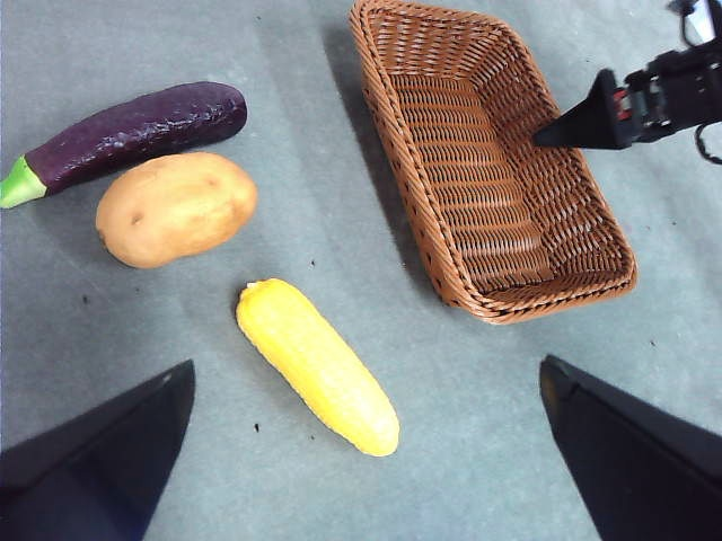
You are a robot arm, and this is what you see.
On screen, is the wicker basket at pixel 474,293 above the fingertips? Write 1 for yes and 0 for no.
1

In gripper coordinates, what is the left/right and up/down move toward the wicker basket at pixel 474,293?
71 mm right and 63 mm down

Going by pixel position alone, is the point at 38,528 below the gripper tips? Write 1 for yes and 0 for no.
1

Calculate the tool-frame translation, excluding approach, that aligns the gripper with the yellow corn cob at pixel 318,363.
30 mm left and 86 mm down

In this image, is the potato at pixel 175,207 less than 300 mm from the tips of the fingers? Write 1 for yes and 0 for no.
1

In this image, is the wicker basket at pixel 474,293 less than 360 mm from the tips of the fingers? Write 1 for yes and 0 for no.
1

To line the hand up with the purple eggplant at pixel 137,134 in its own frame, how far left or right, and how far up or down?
146 mm left and 39 mm up

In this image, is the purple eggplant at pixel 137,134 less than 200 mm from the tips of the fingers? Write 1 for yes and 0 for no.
0

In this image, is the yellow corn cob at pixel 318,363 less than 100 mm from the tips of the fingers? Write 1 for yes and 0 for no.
0

